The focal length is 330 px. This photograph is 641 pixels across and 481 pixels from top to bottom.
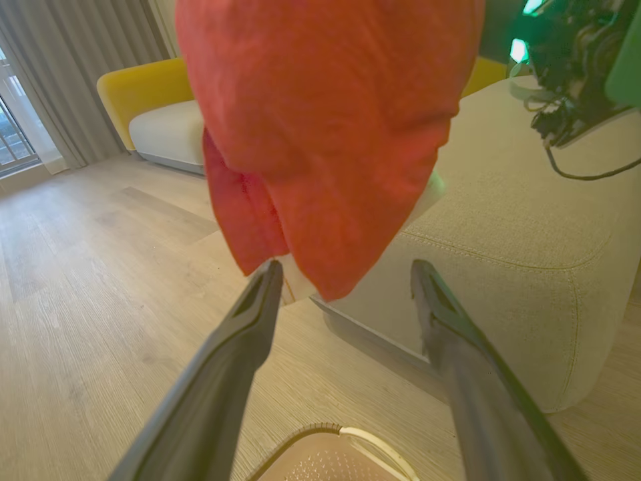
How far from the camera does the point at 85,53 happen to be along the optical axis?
2.953 m

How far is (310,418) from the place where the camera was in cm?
62.0

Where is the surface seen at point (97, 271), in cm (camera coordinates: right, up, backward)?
(-84.2, -11.7, -132.1)

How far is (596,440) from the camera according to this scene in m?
0.459

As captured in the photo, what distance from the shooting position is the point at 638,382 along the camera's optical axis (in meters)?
0.508

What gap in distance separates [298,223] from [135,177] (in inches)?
105.04

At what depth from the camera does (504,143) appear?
1.765 feet

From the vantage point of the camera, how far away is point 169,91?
2.644m

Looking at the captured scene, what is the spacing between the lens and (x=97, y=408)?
30.12 inches

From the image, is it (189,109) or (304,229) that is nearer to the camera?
(304,229)

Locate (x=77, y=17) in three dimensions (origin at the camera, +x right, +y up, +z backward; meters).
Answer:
(-2.080, 1.903, -2.850)

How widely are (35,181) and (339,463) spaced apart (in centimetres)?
360.3

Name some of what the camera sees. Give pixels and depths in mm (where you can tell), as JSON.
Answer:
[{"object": "seat", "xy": [531, 220], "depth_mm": 375}, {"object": "hanging garment", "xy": [332, 120]}]

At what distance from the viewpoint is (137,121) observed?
7.803ft

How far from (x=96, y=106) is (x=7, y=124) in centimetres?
67.5

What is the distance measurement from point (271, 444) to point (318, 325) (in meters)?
0.277

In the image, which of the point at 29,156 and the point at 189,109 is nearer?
the point at 189,109

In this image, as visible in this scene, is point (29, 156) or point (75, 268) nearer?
point (75, 268)
